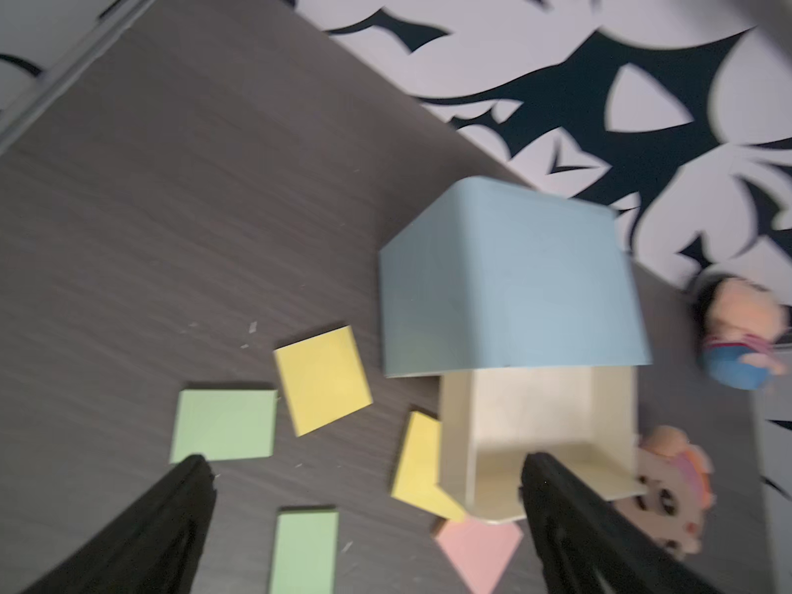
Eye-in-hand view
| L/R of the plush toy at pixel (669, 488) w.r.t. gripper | Right |
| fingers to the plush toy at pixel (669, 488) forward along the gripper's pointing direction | 15.7 cm |
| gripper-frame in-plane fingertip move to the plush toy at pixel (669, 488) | Right by 32.3 cm and down by 24.6 cm |
